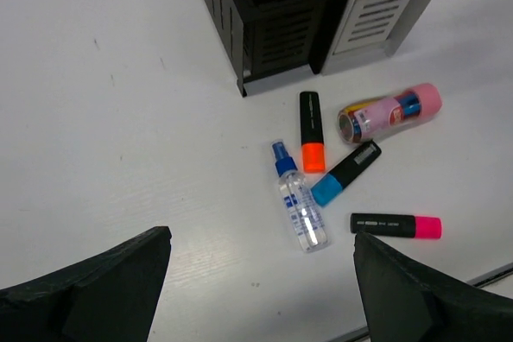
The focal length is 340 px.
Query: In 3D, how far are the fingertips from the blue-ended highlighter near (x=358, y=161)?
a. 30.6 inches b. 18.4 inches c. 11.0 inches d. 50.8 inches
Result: c
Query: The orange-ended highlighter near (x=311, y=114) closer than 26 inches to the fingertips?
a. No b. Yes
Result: b
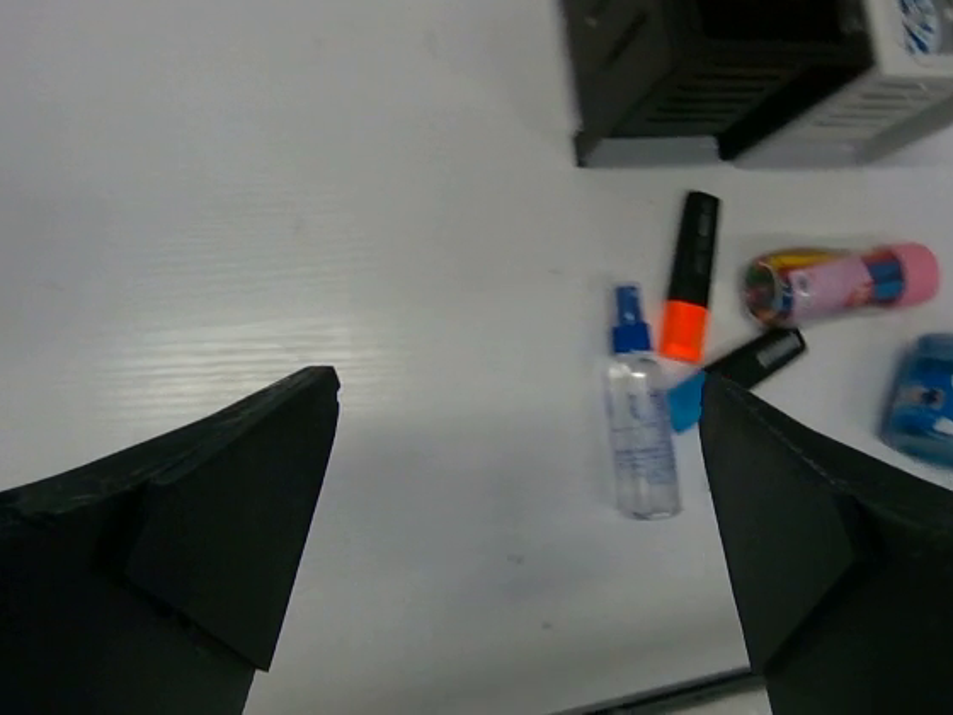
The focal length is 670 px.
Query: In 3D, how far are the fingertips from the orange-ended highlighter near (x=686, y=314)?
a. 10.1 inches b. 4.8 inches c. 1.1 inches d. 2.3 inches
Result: a
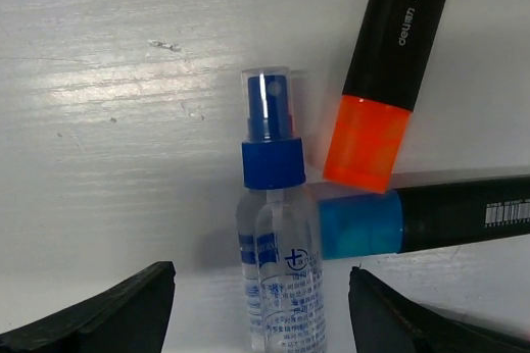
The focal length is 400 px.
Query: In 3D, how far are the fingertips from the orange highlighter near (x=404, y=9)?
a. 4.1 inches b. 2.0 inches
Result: a
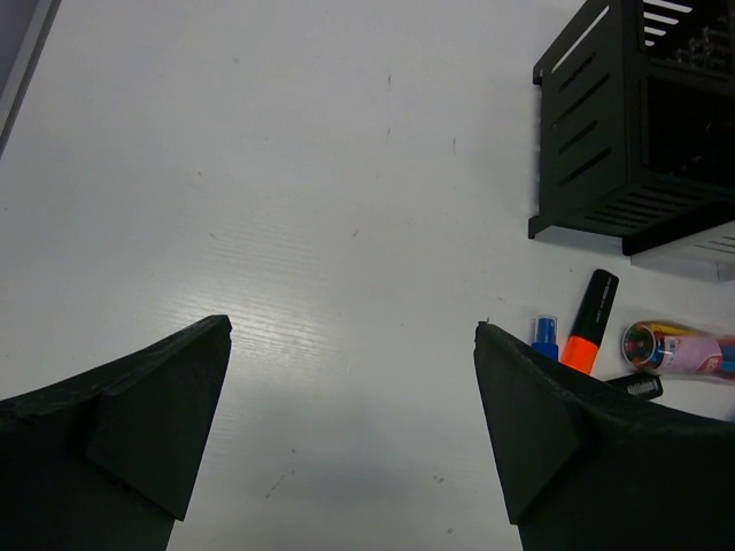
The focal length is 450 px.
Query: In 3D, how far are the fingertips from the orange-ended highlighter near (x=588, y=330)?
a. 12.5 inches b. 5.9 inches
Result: a
